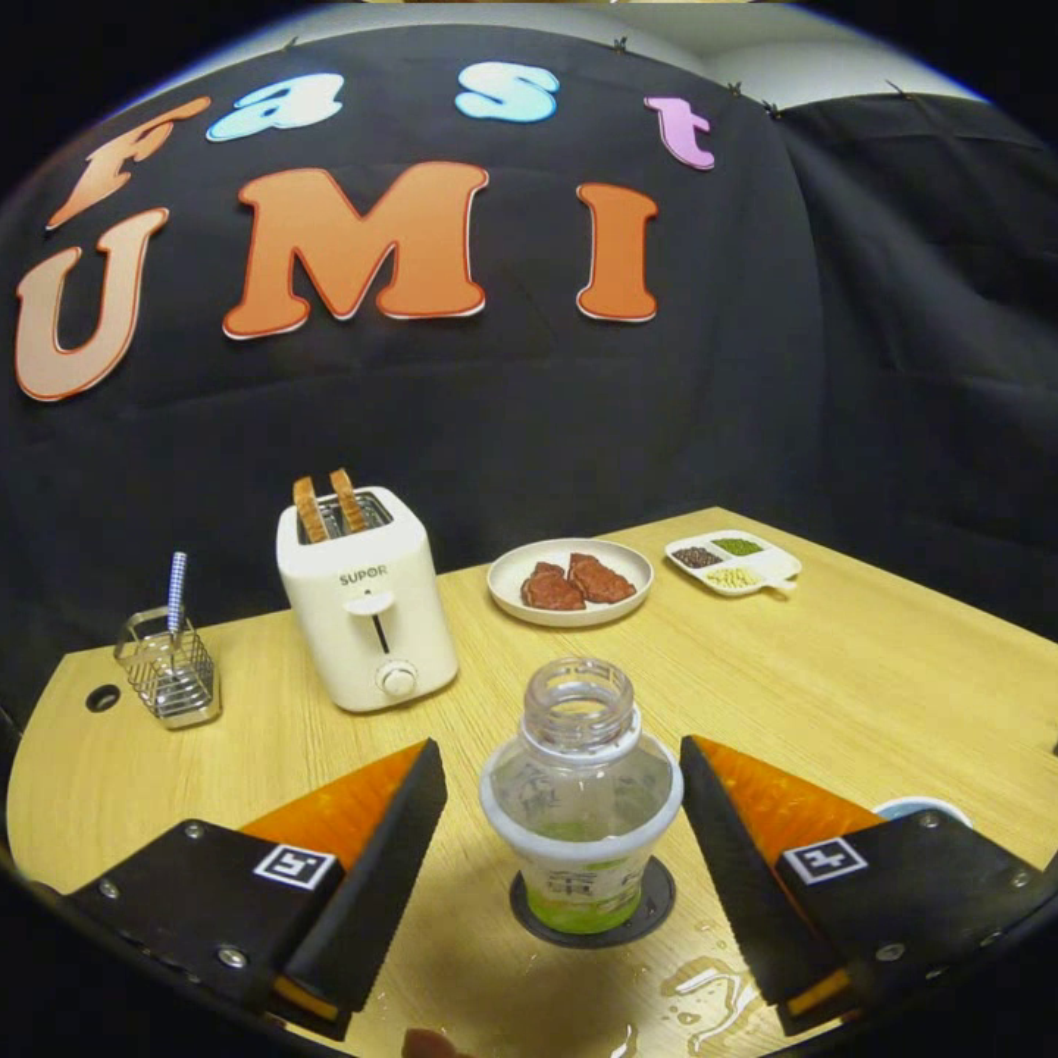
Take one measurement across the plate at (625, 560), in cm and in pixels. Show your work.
True span ≈ 18.3 cm
Edges: (488, 582), (651, 582)
Span in pixels = 651 - 488 = 163 px
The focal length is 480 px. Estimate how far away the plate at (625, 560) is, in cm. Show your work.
Depth = focal length · true span / span in pixels = 480 · 18.3 / 163 = 53.9 cm
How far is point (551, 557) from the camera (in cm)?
59.9
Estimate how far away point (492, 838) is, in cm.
22.9
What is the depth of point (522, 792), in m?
0.110
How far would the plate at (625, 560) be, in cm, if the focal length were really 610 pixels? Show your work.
Depth = focal length · true span / span in pixels = 610 · 18.3 / 163 = 68.5 cm
